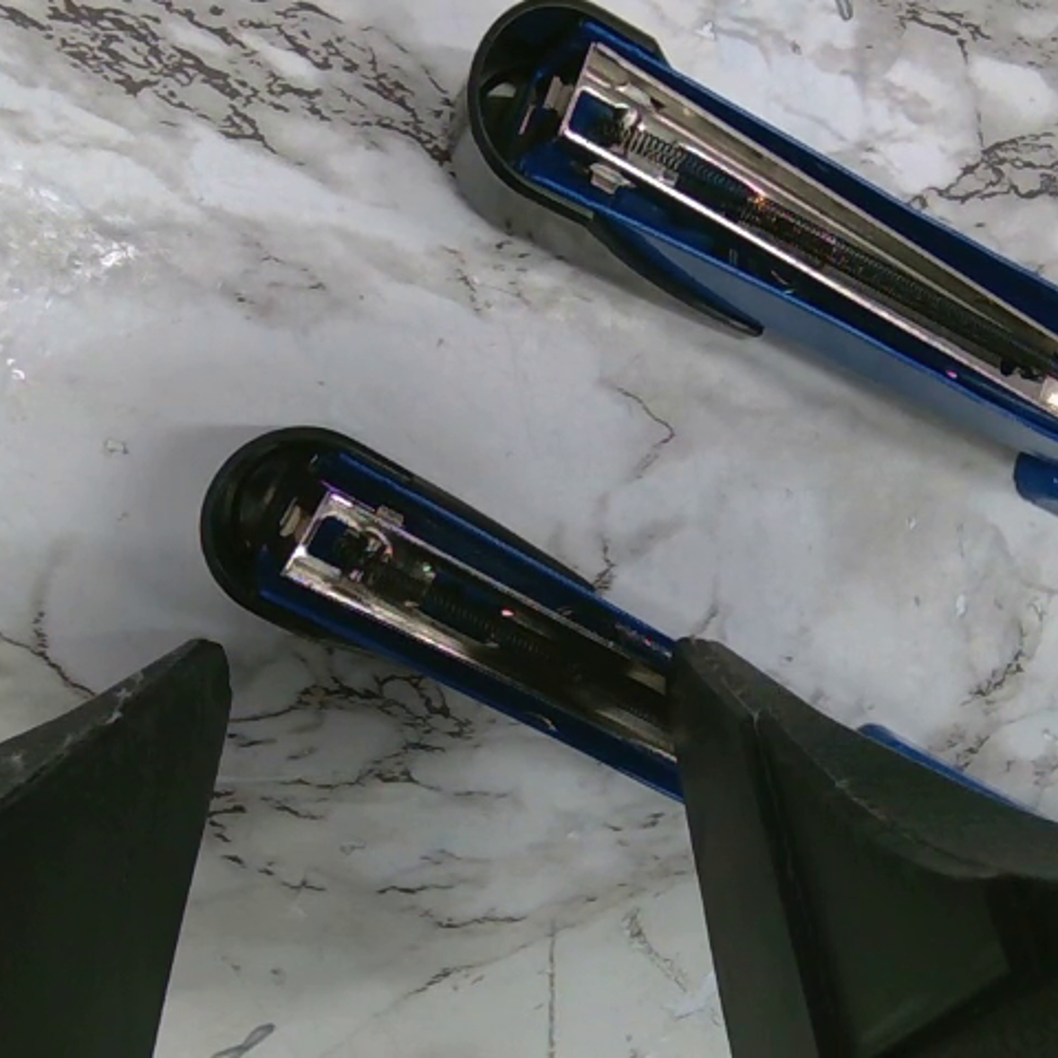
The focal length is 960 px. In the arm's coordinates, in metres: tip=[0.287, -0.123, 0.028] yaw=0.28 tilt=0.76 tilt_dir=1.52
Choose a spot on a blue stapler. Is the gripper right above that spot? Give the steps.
Blue stapler: pixel (602, 148)
Where the gripper would land: (451, 660)
Error right in the image ≈ 0.018 m
Error up in the image ≈ 0.075 m
Image right, in the arm's axes = (cos(yaw), sin(yaw)) = (cos(0.28), sin(0.28)) = (0.961, 0.276)
Image up, in the arm's axes = (-sin(yaw), cos(yaw)) = (-0.276, 0.961)
Move = error right × image right + error up × image up = 0.018 × (0.961, 0.276) + 0.075 × (-0.276, 0.961) = (-0.003, 0.077) m
Target = tip + move = (0.287, -0.123) + (-0.003, 0.077) = (0.284, -0.046) m
Length of the move = √((-0.003)² + 0.077²) = 0.077 m
Lined up (within 0.02 m)? 0.077 ≥ 0.02, so no
